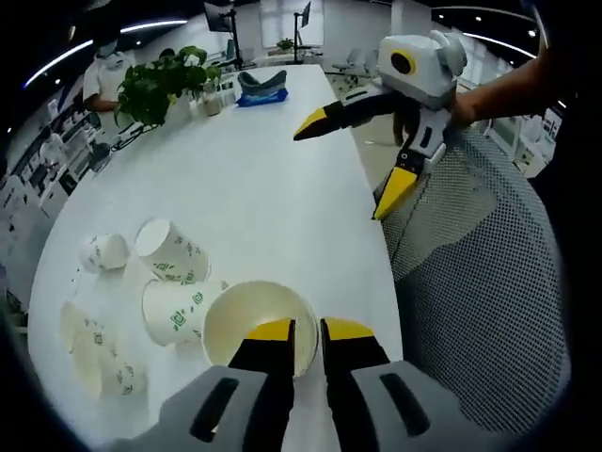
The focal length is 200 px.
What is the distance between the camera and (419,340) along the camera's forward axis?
0.184 m

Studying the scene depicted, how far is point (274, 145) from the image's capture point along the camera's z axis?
395 millimetres

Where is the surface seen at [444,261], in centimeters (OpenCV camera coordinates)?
(16.2, 4.2, 18.8)

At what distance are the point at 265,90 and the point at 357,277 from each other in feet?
2.074

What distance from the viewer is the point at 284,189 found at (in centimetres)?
30.9

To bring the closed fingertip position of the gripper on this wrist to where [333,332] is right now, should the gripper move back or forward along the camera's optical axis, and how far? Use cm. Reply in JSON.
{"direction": "back", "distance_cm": 3.3}

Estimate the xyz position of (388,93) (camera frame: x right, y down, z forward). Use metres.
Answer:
(0.093, -0.148, 0.173)

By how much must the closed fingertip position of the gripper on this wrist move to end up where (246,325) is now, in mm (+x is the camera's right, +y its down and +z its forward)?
(-42, 25, 8)

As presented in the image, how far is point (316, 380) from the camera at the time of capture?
15.0 cm

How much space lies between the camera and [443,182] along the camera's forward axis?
200 millimetres

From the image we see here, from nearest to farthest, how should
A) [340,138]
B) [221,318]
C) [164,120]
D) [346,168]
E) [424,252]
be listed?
[221,318] < [424,252] < [346,168] < [340,138] < [164,120]

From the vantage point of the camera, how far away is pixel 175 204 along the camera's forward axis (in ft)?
0.986

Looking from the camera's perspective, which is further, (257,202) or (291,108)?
(291,108)

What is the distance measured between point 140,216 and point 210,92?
486mm

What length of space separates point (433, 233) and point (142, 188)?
0.558m

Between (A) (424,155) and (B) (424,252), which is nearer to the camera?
(A) (424,155)

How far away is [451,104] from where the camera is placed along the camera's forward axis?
133 mm

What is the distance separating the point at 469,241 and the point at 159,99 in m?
0.796

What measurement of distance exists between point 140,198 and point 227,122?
33.0 centimetres

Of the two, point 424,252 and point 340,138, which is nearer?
point 424,252

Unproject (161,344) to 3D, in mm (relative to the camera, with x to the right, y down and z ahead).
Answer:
(-141, 115, 129)

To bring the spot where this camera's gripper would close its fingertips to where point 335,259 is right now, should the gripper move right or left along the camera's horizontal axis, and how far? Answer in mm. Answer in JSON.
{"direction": "right", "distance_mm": 38}

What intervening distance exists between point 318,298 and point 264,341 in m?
0.128

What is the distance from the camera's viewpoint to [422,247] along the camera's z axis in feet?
0.726

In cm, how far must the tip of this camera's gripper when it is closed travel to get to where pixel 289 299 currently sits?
1.1

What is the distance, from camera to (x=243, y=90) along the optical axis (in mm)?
565

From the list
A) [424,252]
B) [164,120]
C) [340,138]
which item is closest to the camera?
[424,252]
